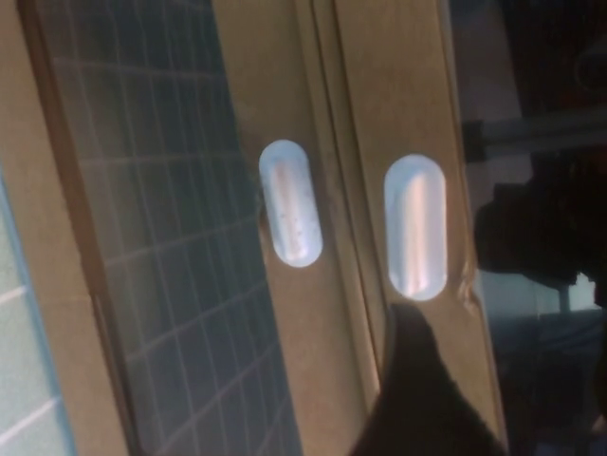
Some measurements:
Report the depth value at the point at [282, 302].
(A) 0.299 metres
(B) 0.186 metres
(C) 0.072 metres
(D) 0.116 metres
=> B
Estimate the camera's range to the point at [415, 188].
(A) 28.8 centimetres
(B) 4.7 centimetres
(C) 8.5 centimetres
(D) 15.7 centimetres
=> D
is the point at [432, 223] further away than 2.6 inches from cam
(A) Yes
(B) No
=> A
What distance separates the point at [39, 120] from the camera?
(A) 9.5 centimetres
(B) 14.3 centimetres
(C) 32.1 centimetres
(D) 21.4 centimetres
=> D
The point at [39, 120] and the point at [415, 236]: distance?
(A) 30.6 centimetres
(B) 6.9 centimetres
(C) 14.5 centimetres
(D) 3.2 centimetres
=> C
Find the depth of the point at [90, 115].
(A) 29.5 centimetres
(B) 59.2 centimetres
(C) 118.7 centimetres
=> A
